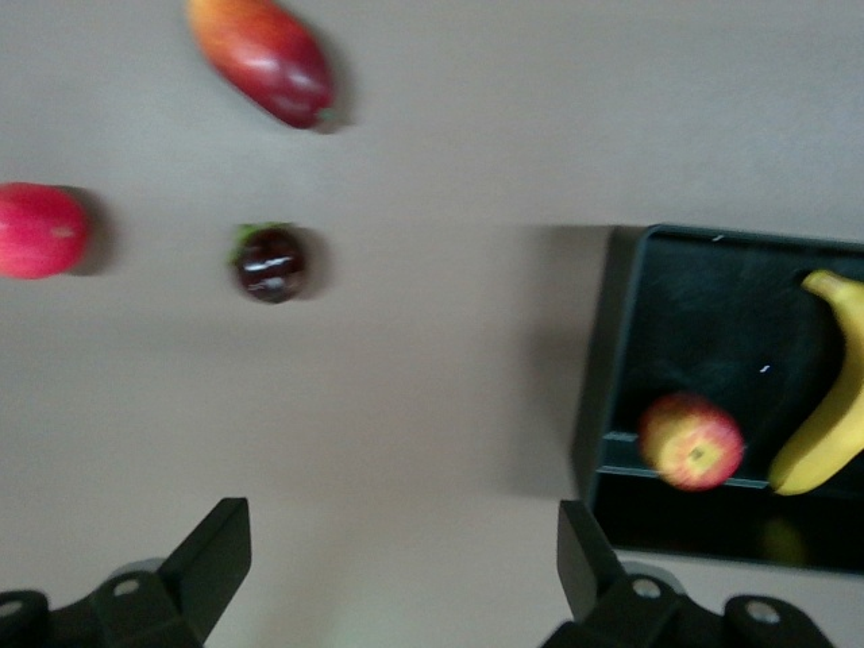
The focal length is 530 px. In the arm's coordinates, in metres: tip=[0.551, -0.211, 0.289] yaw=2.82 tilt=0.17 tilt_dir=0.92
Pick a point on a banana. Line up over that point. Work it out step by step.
Banana: at (826, 442)
Going straight down, the gripper lands at: (442, 317)
Gap right in the image ≈ 0.312 m
Gap up in the image ≈ -0.098 m
Image right, in the arm's axes = (cos(yaw), sin(yaw)) = (cos(2.82), sin(2.82)) = (-0.949, 0.316)
Image up, in the arm's axes = (-sin(yaw), cos(yaw)) = (-0.316, -0.949)
Move = gap right · image right + gap up · image up = 0.312 · (-0.949, 0.316) + (-0.098) · (-0.316, -0.949) = (-0.265, 0.192) m
New position = tip + move = (0.551, -0.211) + (-0.265, 0.192) = (0.286, -0.019) m
Distance to move = √((-0.265)² + 0.192²) = 0.327 m
Lined up to begin with (within 0.02 m)? 0.327 ≥ 0.02, so no
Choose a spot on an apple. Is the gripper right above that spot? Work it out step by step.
Apple: at (691, 442)
Going straight down, the gripper lands at: (442, 317)
Gap right in the image ≈ 0.191 m
Gap up in the image ≈ -0.084 m
Image right, in the arm's axes = (cos(yaw), sin(yaw)) = (cos(2.82), sin(2.82)) = (-0.949, 0.316)
Image up, in the arm's axes = (-sin(yaw), cos(yaw)) = (-0.316, -0.949)
Move = gap right · image right + gap up · image up = 0.191 · (-0.949, 0.316) + (-0.084) · (-0.316, -0.949) = (-0.155, 0.140) m
New position = tip + move = (0.551, -0.211) + (-0.155, 0.140) = (0.396, -0.071) m
Distance to move = √((-0.155)² + 0.140²) = 0.209 m
Lined up (within 0.02 m)? 0.209 ≥ 0.02, so no
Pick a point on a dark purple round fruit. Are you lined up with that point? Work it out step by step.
Dark purple round fruit: at (272, 255)
Going straight down, the gripper lands at: (442, 317)
Gap right in the image ≈ -0.126 m
Gap up in the image ≈ 0.060 m
Image right, in the arm's axes = (cos(yaw), sin(yaw)) = (cos(2.82), sin(2.82)) = (-0.949, 0.316)
Image up, in the arm's axes = (-sin(yaw), cos(yaw)) = (-0.316, -0.949)
Move = gap right · image right + gap up · image up = -0.126 · (-0.949, 0.316) + 0.060 · (-0.316, -0.949) = (0.101, -0.097) m
New position = tip + move = (0.551, -0.211) + (0.101, -0.097) = (0.652, -0.308) m
Distance to move = √(0.101² + (-0.097)²) = 0.140 m
Lined up (within 0.02 m)? 0.140 ≥ 0.02, so no
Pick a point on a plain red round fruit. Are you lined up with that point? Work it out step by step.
Plain red round fruit: at (43, 223)
Going straight down, the gripper lands at: (442, 317)
Gap right in the image ≈ -0.296 m
Gap up in the image ≈ 0.089 m
Image right, in the arm's axes = (cos(yaw), sin(yaw)) = (cos(2.82), sin(2.82)) = (-0.949, 0.316)
Image up, in the arm's axes = (-sin(yaw), cos(yaw)) = (-0.316, -0.949)
Move = gap right · image right + gap up · image up = -0.296 · (-0.949, 0.316) + 0.089 · (-0.316, -0.949) = (0.253, -0.178) m
New position = tip + move = (0.551, -0.211) + (0.253, -0.178) = (0.804, -0.389) m
Distance to move = √(0.253² + (-0.178)²) = 0.309 m
Lined up (within 0.02 m)? 0.309 ≥ 0.02, so no
